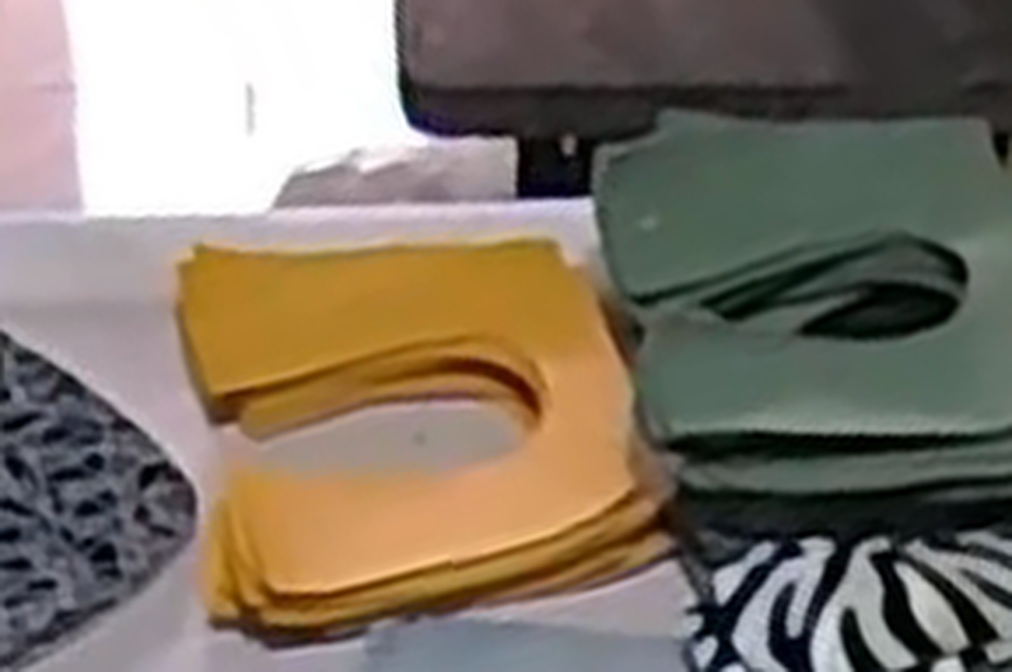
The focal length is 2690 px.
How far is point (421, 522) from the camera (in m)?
0.84
